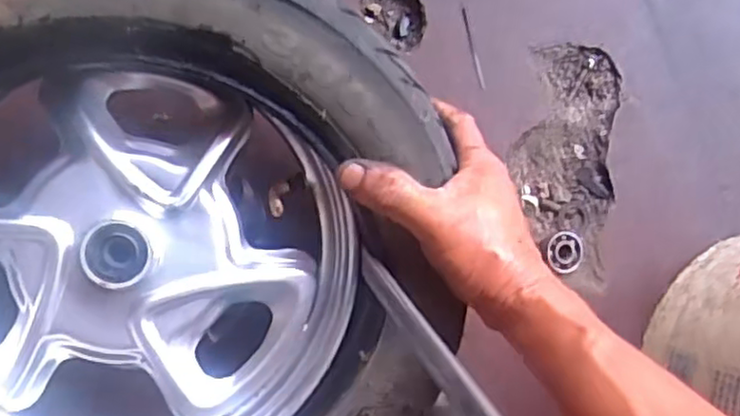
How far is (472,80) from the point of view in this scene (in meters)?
0.506

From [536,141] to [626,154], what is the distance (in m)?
0.073

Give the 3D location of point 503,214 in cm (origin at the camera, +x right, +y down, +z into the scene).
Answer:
(7.3, 0.3, 36.6)

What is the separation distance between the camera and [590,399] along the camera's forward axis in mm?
309

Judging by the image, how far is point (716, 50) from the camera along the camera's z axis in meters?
0.548

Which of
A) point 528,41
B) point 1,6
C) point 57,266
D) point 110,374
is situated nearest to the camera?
point 1,6

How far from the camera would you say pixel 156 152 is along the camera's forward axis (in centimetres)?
38.8

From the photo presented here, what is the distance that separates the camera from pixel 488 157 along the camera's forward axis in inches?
15.18

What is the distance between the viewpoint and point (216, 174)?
39.6 cm

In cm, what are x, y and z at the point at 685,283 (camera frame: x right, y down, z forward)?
(24.4, 5.8, 51.9)

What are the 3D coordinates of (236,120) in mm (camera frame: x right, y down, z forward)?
(-81, -53, 404)

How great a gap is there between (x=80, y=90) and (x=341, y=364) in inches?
8.60

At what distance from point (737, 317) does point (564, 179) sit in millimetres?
157

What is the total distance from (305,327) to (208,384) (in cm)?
6.6

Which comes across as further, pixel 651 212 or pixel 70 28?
pixel 651 212

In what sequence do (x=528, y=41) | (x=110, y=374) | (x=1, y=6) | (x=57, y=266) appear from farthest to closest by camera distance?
(x=528, y=41), (x=110, y=374), (x=57, y=266), (x=1, y=6)

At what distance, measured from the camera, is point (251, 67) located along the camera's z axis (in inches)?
13.95

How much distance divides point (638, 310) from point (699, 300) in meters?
0.054

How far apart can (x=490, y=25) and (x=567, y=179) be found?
13.5 centimetres

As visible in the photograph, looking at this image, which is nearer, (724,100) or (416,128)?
(416,128)

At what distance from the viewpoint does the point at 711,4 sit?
1.783 feet

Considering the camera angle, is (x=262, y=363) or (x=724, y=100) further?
(x=724, y=100)

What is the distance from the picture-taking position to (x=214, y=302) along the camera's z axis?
1.294 ft
